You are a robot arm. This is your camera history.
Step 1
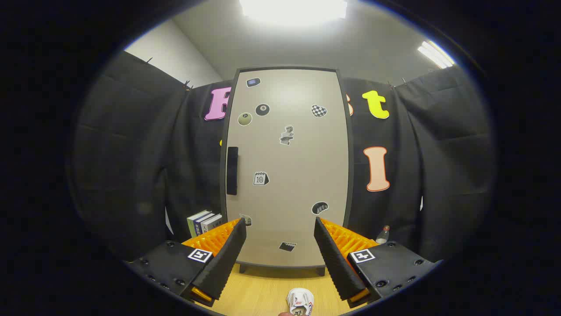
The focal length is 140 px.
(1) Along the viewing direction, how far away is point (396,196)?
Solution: 71 cm
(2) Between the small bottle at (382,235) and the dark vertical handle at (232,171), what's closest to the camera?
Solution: the dark vertical handle
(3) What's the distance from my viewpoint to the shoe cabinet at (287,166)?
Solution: 38 cm
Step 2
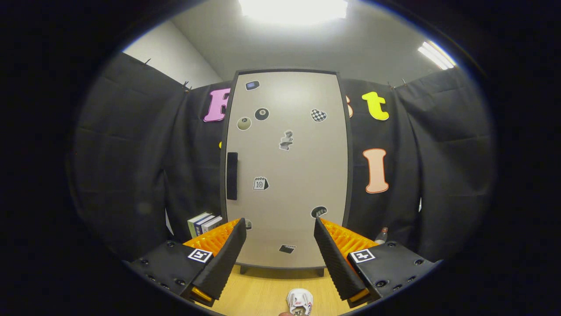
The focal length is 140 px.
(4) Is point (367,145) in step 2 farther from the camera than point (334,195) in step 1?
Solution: yes
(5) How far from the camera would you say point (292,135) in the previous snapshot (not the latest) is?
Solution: 38 cm
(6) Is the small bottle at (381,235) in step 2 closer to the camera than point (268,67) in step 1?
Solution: no
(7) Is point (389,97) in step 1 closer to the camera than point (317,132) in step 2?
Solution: no
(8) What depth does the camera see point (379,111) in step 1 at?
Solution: 78 cm
